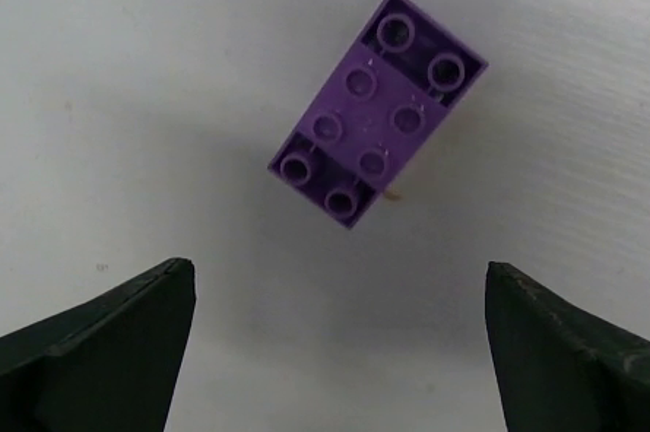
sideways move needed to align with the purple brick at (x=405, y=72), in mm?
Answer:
18 millimetres to the right.
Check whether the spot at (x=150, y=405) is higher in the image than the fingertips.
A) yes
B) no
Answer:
B
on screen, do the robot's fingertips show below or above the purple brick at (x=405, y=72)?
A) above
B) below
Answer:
B
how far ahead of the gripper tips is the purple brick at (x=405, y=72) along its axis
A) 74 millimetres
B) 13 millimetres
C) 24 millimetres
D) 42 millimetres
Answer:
D
